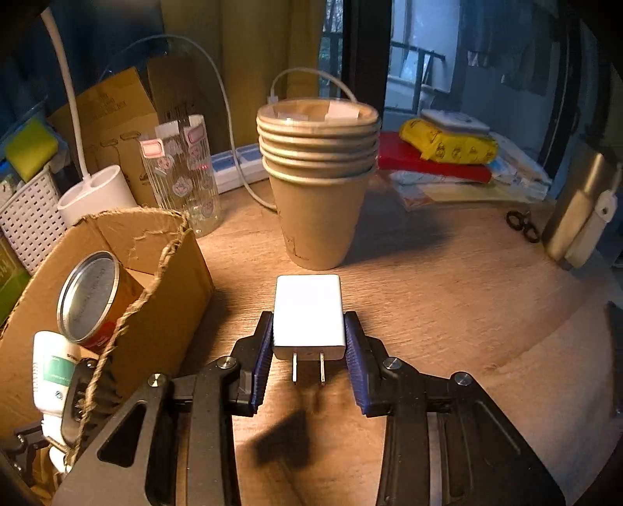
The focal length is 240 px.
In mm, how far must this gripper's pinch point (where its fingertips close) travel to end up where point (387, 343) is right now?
55

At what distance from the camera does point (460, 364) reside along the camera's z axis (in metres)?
0.124

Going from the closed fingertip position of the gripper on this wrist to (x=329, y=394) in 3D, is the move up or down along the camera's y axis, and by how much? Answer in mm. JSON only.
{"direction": "down", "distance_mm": 43}

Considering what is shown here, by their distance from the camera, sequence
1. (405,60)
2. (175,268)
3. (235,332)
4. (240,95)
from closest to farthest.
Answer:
(175,268)
(235,332)
(240,95)
(405,60)

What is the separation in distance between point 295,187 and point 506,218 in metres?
0.286

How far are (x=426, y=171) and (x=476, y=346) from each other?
0.212 meters

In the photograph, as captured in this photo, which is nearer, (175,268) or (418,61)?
(175,268)

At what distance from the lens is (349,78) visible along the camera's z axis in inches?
13.72

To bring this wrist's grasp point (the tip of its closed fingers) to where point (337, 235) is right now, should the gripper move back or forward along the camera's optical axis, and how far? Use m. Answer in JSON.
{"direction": "forward", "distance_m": 0.029}

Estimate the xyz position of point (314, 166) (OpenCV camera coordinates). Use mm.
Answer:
(3, -44, 114)

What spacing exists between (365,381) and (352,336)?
29 mm

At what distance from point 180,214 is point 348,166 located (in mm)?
94

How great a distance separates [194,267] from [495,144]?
1.247 ft

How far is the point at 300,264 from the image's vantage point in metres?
0.186

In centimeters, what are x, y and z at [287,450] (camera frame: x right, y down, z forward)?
(-1.1, 10.4, 9.6)

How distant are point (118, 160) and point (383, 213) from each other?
0.301 meters

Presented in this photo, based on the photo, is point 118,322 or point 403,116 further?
point 403,116

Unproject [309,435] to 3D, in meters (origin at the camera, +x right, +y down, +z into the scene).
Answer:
(0.001, 0.097, 0.102)

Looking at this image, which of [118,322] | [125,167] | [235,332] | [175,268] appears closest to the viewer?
[118,322]

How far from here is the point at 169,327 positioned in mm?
109

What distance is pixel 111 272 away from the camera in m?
0.090

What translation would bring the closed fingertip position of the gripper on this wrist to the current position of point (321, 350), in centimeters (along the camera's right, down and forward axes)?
(0.5, 0.7, -2.6)

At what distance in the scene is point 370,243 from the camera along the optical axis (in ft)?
0.674

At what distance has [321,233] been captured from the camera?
155 millimetres

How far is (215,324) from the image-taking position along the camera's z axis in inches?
5.94

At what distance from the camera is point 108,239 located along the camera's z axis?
0.151m

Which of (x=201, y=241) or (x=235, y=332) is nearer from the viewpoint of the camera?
(x=235, y=332)
